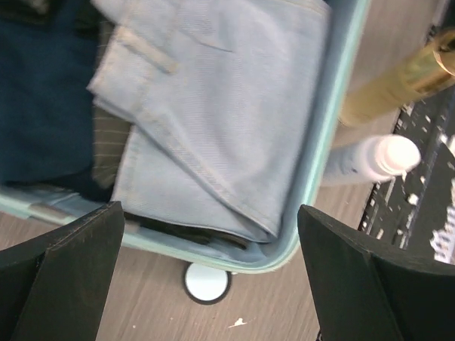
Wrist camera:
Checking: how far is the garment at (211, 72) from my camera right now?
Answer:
28.9 cm.
